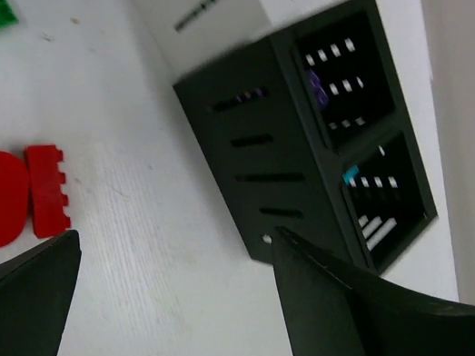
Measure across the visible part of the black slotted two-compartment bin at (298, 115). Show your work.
True span ≈ 16.2 cm
Edge pixels: (224, 196), (409, 117)
Span in the image = √((409 - 224)² + (196 - 117)²) = 201 px
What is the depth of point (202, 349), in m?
0.339
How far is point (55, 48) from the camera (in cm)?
27.3
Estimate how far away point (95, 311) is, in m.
0.291
